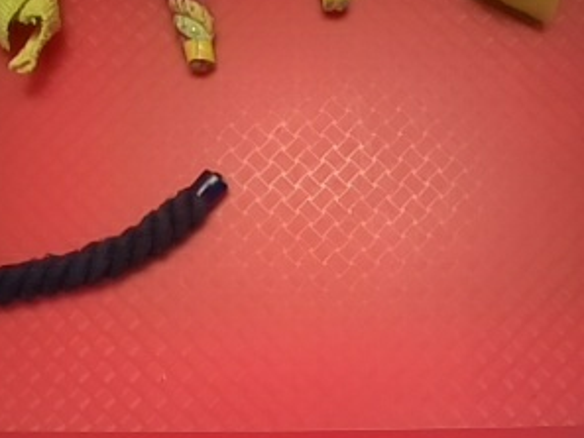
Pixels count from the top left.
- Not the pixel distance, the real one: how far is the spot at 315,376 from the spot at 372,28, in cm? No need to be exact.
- around 16 cm
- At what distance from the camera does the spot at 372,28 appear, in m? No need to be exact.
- around 0.31 m
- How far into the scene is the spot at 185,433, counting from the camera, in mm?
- around 275 mm
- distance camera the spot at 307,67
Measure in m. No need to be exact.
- around 0.30 m
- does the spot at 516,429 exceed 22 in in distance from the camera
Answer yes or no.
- no
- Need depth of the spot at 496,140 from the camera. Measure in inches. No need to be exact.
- around 12 in
